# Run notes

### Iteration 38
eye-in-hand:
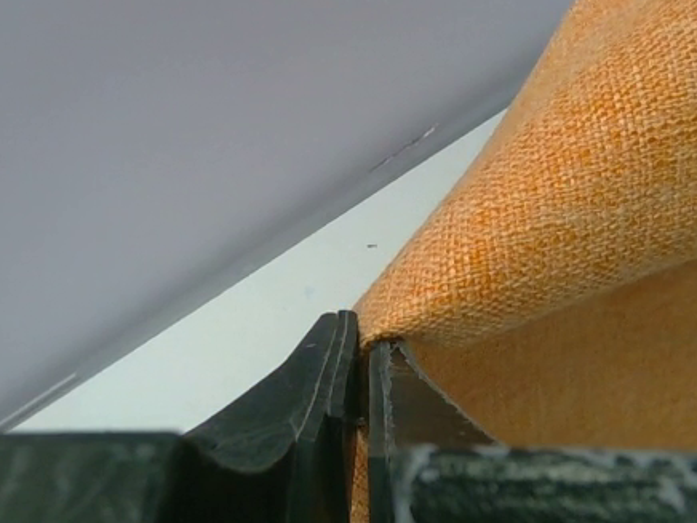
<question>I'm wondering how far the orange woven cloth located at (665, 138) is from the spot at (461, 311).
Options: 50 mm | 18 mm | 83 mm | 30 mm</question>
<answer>50 mm</answer>
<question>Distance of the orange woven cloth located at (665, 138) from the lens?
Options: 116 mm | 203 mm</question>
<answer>116 mm</answer>
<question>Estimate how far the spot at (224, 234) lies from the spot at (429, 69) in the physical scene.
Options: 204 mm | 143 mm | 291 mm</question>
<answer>291 mm</answer>
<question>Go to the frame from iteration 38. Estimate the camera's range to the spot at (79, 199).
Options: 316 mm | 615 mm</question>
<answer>615 mm</answer>
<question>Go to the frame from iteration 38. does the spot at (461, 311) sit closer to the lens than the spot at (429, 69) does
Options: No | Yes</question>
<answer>Yes</answer>

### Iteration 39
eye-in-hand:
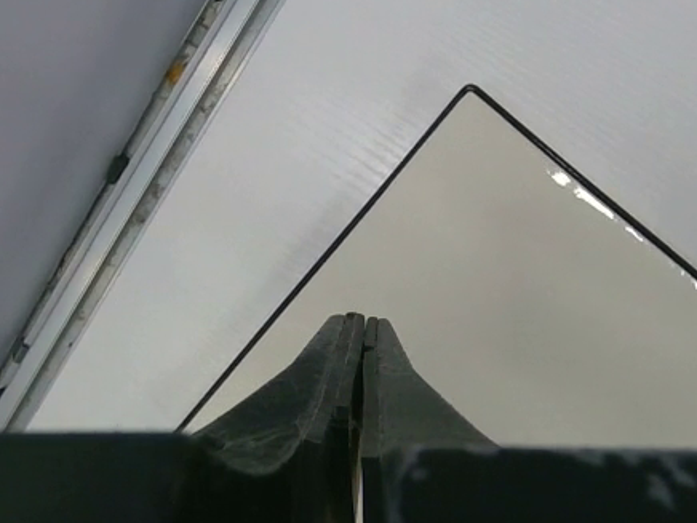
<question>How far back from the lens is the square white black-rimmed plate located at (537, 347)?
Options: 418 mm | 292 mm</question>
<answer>292 mm</answer>
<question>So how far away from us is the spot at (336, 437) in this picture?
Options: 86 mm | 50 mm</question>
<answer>86 mm</answer>
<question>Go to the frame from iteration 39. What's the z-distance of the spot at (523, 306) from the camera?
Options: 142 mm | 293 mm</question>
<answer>293 mm</answer>

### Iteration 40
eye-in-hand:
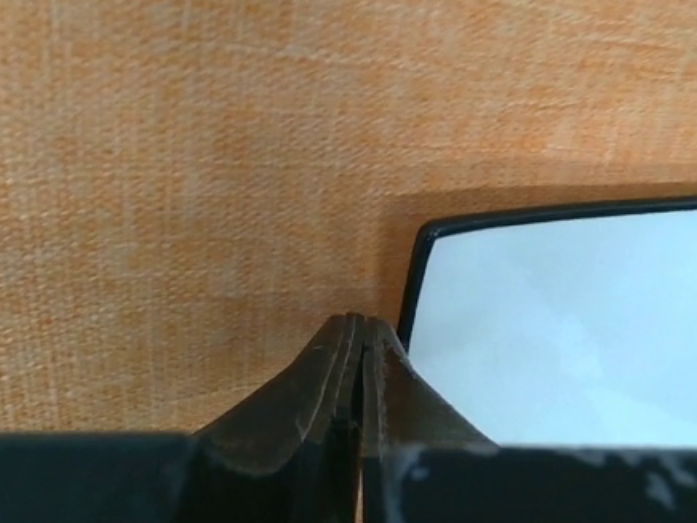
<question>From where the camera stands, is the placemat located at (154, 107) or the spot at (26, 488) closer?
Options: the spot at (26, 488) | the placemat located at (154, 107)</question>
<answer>the spot at (26, 488)</answer>
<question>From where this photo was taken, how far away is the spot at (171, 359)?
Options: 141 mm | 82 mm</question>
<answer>141 mm</answer>
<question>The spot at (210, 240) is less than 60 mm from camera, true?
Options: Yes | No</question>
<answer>No</answer>
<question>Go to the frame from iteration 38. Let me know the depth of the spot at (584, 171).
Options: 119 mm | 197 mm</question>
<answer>119 mm</answer>
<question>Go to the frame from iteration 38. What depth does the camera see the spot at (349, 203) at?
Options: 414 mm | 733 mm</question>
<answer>733 mm</answer>
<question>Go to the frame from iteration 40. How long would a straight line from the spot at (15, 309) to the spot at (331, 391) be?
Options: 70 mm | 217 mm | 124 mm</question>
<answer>70 mm</answer>
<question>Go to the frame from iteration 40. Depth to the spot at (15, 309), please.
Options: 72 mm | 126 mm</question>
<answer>126 mm</answer>
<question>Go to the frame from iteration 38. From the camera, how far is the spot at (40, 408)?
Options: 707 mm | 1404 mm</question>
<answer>707 mm</answer>
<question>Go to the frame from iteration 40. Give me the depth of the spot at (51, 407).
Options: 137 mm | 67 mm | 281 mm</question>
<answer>137 mm</answer>
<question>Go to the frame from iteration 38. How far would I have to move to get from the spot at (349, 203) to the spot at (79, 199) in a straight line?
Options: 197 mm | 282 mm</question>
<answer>282 mm</answer>
